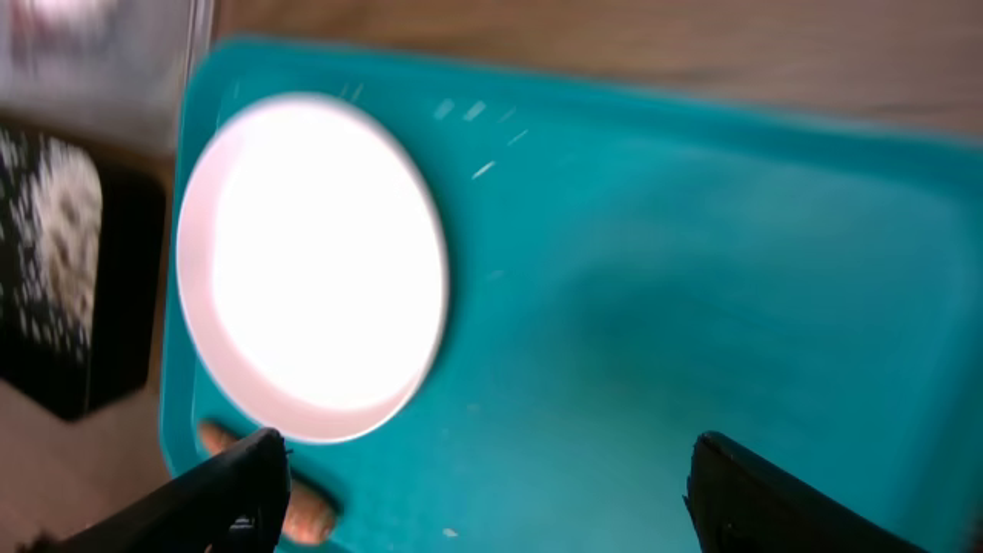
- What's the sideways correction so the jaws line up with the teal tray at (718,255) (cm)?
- 9.6cm right
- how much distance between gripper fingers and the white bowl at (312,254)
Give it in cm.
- 21.6cm
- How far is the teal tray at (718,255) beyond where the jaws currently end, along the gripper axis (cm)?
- 12.1cm
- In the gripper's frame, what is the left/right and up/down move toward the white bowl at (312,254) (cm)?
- 10.0cm left and 3.5cm down
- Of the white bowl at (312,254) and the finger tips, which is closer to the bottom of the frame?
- the finger tips
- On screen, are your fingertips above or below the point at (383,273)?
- below
